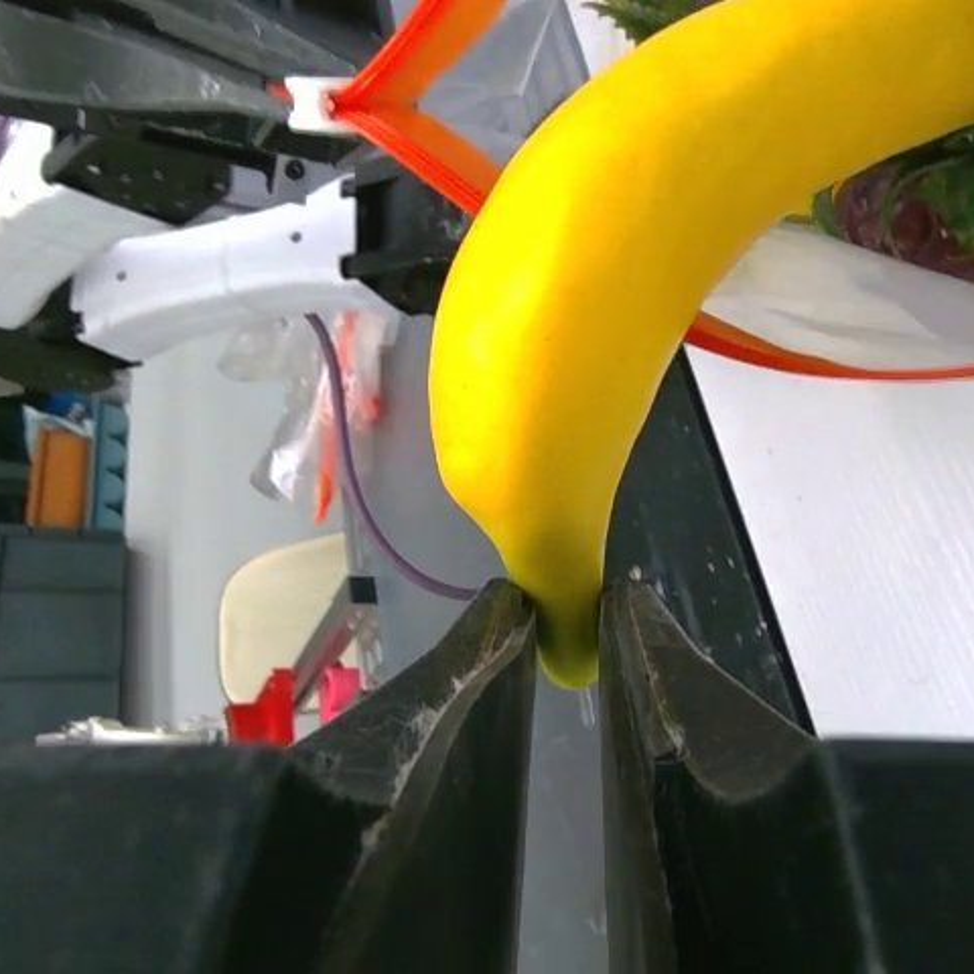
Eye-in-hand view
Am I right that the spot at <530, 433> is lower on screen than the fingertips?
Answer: no
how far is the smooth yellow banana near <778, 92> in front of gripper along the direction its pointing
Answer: 3.9 cm
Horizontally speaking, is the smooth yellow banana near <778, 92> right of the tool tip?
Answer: yes
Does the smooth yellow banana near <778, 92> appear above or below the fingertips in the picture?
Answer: above
